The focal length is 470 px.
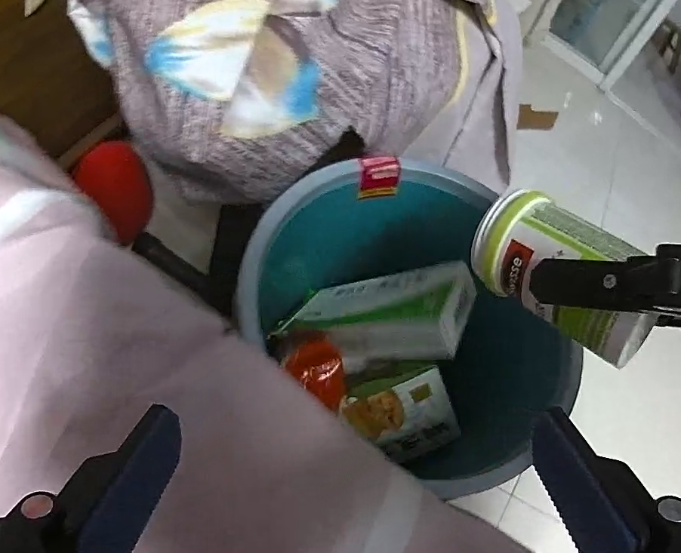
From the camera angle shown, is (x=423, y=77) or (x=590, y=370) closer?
(x=423, y=77)

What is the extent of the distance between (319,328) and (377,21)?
244mm

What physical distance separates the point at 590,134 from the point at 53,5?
4.490 ft

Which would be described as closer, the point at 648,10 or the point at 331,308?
the point at 331,308

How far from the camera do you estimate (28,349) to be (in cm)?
14.7

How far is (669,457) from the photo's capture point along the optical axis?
2.484 ft

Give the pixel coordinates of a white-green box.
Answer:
[405, 311]

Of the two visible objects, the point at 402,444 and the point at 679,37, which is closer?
the point at 402,444

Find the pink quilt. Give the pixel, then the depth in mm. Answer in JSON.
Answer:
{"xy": [65, 327], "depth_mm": 149}

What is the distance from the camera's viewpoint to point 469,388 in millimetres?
387

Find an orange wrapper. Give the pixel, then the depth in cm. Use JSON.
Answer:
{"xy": [318, 368], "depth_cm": 33.5}

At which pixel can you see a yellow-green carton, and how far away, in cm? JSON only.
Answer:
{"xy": [405, 410], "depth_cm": 33.8}

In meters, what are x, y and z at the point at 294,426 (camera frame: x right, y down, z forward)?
(-0.018, 0.057, 0.168)

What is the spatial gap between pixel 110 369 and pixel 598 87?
1.766 m

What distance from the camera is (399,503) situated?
0.160m

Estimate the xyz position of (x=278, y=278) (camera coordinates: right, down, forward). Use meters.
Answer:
(-0.044, 0.001, 0.328)

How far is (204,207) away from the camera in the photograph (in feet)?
2.556

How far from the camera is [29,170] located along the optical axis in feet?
0.628

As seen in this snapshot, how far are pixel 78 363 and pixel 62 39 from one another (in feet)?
1.658

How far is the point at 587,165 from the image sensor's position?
1.129m

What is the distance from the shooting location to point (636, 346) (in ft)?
0.526

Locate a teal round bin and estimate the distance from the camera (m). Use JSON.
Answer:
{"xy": [291, 221], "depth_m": 0.305}
